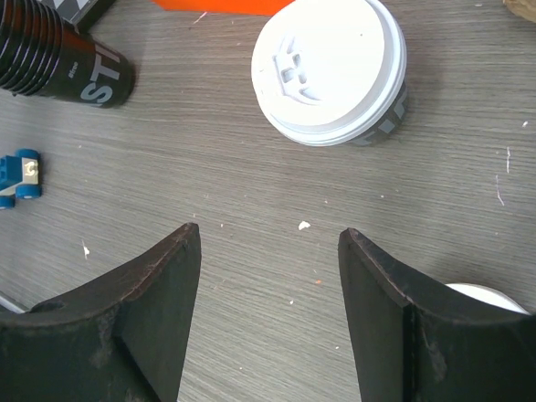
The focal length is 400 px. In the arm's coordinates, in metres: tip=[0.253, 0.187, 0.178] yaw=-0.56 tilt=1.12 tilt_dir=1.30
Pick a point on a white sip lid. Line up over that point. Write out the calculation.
White sip lid: pixel (328, 57)
Spot straight below the gripper: (383, 244)
Gap right in the image: about 0.003 m
Gap up in the image: about 0.100 m
Image right, in the arm's axes = (cos(yaw), sin(yaw)) = (cos(-0.56), sin(-0.56)) = (0.847, -0.531)
Image up, in the arm's axes = (-sin(yaw), cos(yaw)) = (0.531, 0.847)
Move = gap right * image right + gap up * image up = 0.003 * (0.847, -0.531) + 0.100 * (0.531, 0.847) = (0.056, 0.083) m
Target = tip + move = (0.253, 0.187) + (0.056, 0.083) = (0.309, 0.270) m
Length of the move = sqrt(0.056^2 + 0.083^2) = 0.100 m
Already lined up (within 0.02 m)? 0.100 >= 0.02, so no
